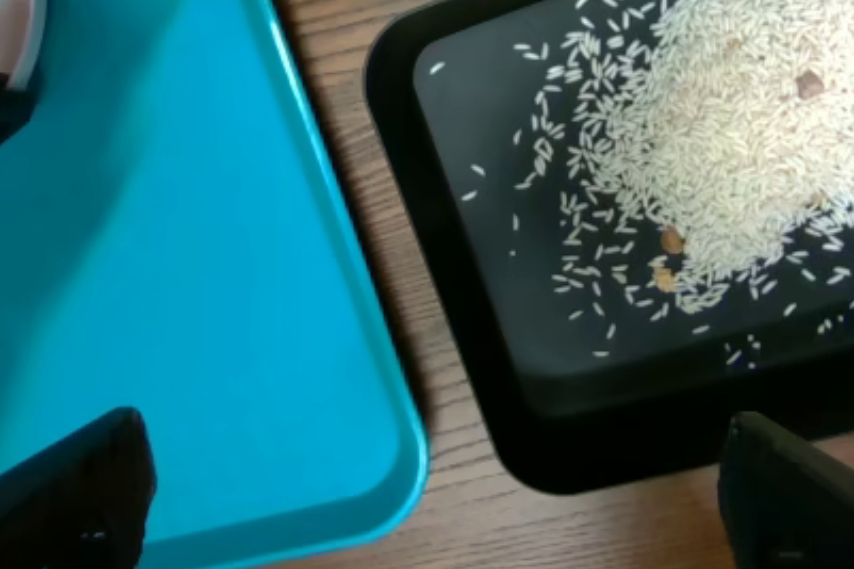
Which way to the black tray at (612, 420) from the tool tip, left or right?
Right
Sideways distance, fingertips to the teal tray at (152, 284), in m?
Left by 0.126 m
How much does the wrist need to advance for the fingertips to be even with the teal tray at (152, 284), in m?
Roughly 0.190 m
